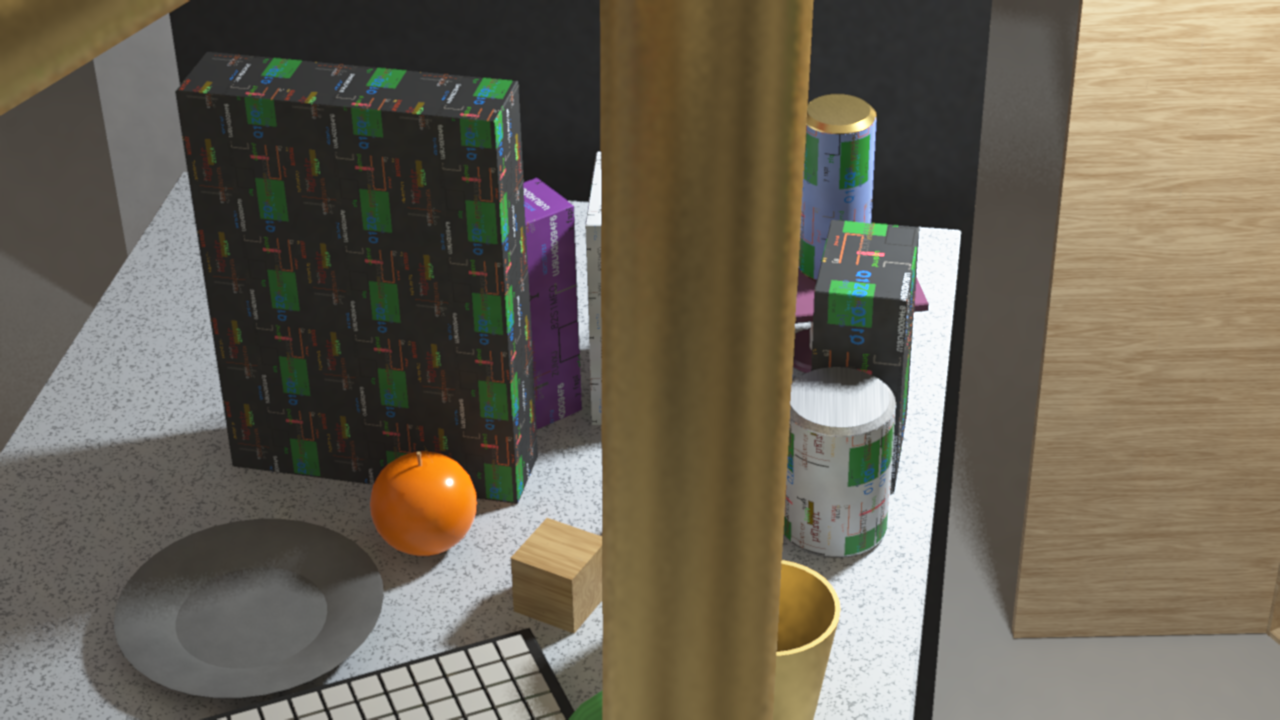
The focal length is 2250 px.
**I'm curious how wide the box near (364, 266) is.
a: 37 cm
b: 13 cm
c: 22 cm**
c

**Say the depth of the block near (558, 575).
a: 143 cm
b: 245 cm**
a

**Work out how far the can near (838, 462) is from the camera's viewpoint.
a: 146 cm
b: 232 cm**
a

